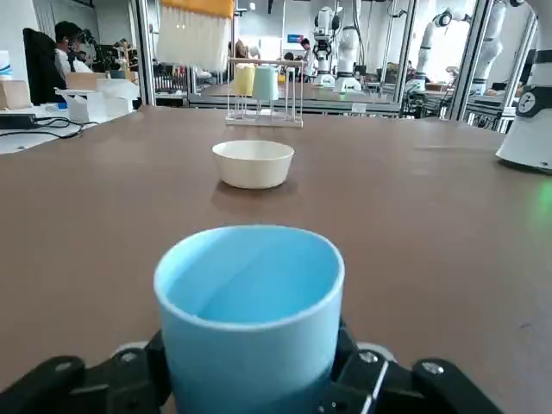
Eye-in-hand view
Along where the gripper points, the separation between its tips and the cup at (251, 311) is 7 mm.
